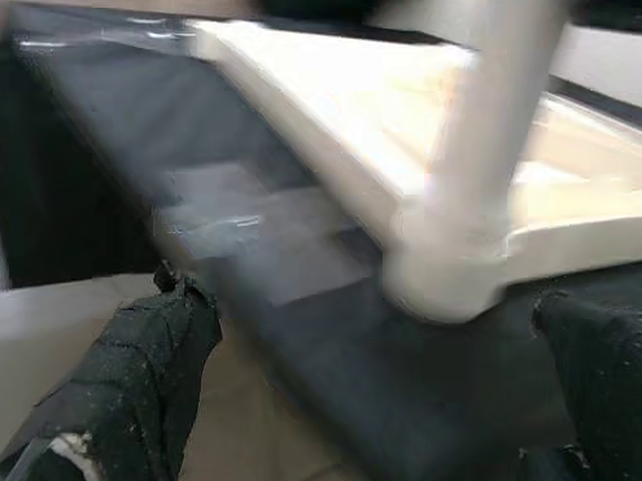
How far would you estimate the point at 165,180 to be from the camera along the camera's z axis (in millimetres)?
315

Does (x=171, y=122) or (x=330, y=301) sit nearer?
(x=330, y=301)

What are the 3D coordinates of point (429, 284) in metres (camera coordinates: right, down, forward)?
(0.048, 0.020, 0.231)

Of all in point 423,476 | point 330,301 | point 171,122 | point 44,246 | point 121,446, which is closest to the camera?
point 121,446

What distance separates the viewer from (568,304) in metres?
0.10

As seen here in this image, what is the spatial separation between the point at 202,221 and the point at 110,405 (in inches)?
8.70

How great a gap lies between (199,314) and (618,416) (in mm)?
72

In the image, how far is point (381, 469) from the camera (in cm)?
16.6

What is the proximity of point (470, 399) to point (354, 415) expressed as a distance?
4.6 cm

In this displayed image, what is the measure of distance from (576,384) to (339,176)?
24.7 cm

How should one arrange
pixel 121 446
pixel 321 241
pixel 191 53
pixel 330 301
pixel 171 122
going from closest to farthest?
pixel 121 446 < pixel 330 301 < pixel 321 241 < pixel 171 122 < pixel 191 53

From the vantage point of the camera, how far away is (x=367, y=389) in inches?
7.62

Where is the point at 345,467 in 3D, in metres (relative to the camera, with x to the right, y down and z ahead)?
(0.009, 0.077, 0.179)

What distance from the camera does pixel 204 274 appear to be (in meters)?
0.25

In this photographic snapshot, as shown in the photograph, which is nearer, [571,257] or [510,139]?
[510,139]

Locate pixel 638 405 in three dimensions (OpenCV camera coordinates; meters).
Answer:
(0.045, 0.023, 0.073)

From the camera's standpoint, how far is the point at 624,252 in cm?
25.9

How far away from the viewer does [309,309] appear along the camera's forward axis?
0.23 m

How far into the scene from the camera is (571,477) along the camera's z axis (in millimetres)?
84

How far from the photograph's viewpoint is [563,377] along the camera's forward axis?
9.5 centimetres

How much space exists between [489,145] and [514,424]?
10.4 centimetres

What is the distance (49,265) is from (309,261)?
2.530 ft

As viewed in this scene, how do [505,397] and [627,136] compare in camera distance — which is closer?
[505,397]
